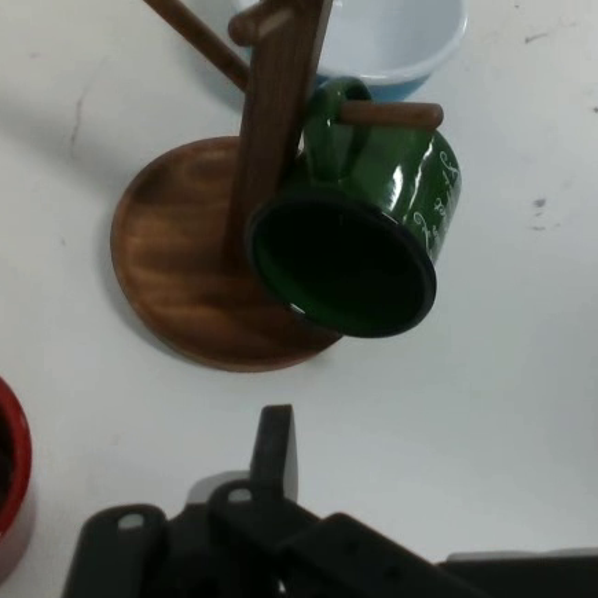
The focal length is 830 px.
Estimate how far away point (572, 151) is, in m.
0.567
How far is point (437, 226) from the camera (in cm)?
37.2
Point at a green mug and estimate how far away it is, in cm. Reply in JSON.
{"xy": [345, 245], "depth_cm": 41.3}
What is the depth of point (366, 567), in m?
0.110
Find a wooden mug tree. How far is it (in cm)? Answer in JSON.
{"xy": [187, 279], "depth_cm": 44.3}
